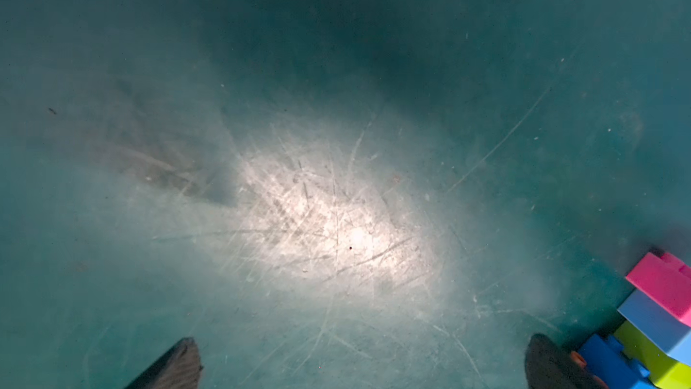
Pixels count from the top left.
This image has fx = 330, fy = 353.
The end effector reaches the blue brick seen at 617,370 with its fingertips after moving 15.3 cm right, 11.1 cm down and 5.5 cm forward.
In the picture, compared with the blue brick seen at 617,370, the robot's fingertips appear higher.
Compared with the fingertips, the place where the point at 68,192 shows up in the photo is higher.
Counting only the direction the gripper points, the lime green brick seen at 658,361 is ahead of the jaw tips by 5.5 cm.
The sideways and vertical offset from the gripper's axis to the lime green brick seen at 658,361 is 17.4 cm right and 10.2 cm down.
